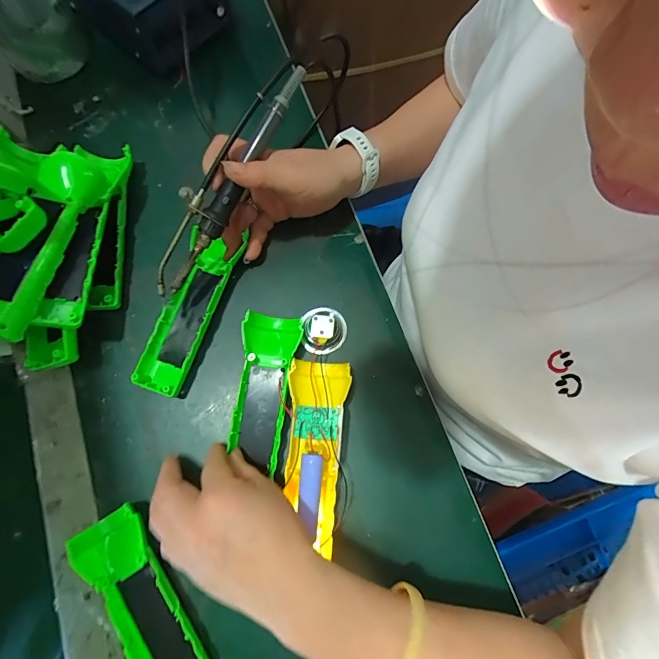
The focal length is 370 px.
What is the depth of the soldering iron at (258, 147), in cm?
29.4
